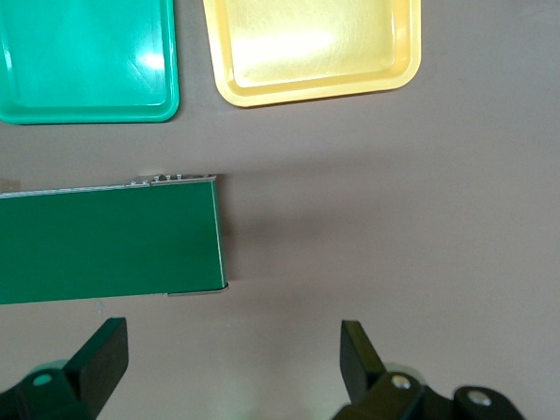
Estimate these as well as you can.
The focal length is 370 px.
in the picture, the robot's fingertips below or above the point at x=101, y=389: above
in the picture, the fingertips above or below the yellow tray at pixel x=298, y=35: below
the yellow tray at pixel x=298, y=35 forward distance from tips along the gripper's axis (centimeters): 34.2
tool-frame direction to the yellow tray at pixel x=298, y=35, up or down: up
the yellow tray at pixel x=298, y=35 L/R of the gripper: right
